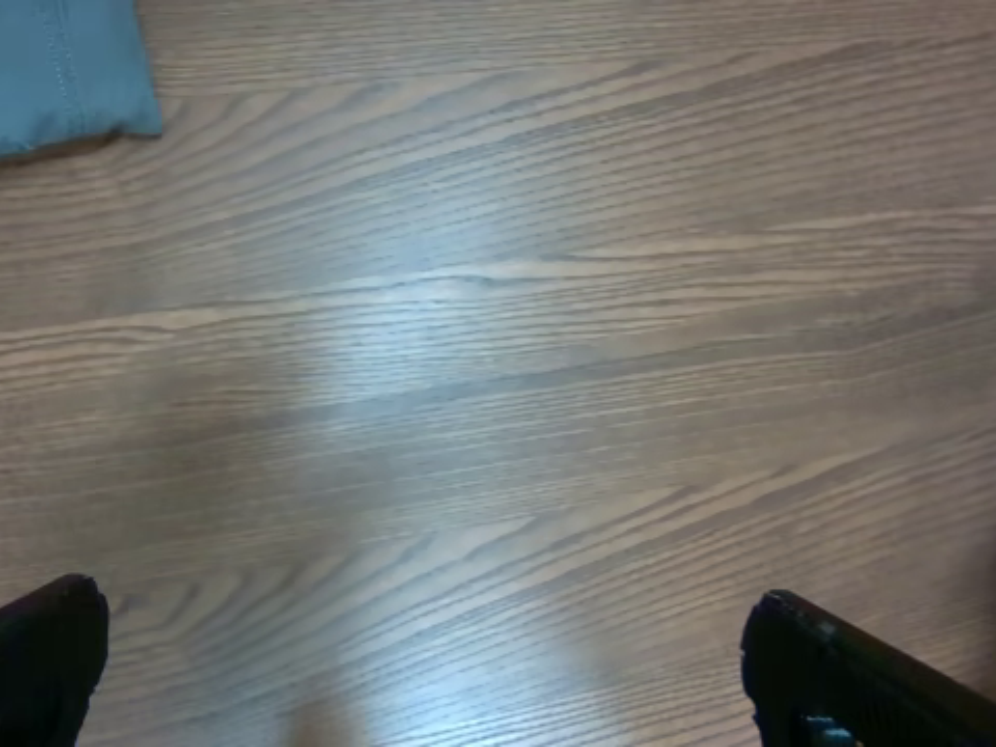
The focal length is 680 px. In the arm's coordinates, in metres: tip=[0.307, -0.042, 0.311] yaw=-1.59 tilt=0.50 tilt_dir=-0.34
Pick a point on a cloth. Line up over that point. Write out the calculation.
Cloth: pixel (23, 79)
Spot straight below the gripper: (338, 438)
Error right in the picture ≈ -0.161 m
Error up in the picture ≈ 0.183 m
Picture right, in the arm's axes = (cos(yaw), sin(yaw)) = (cos(-1.59), sin(-1.59)) = (-0.019, -1.000)
Picture up, in the arm's axes = (-sin(yaw), cos(yaw)) = (1.000, -0.019)
Move = error right × picture right + error up × picture up = -0.161 × (-0.019, -1.000) + 0.183 × (1.000, -0.019) = (0.186, 0.158) m
New position = tip + move = (0.307, -0.042) + (0.186, 0.158) = (0.493, 0.116) m
Length of the move = √(0.186² + 0.158²) = 0.244 m
Lined up before moving (within 0.02 m)? 0.244 ≥ 0.02, so no
